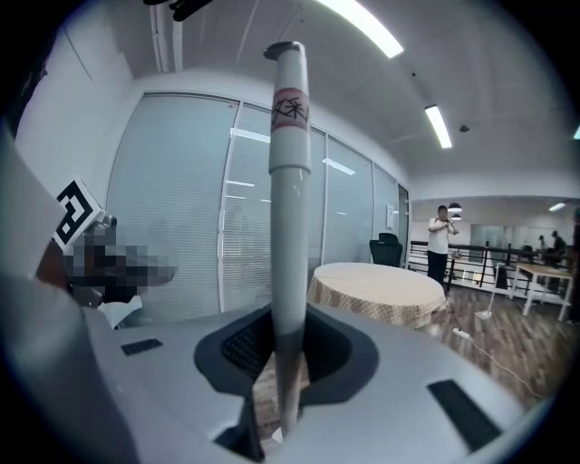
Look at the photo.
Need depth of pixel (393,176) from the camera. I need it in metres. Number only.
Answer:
2.45
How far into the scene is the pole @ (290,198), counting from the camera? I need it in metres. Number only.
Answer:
0.08
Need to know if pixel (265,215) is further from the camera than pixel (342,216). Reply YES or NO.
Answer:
NO
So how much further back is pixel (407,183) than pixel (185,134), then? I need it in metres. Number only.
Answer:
2.01
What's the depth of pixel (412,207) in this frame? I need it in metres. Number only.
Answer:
3.07
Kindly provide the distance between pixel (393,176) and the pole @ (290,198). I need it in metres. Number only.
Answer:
3.51
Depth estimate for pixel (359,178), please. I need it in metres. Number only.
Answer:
1.88
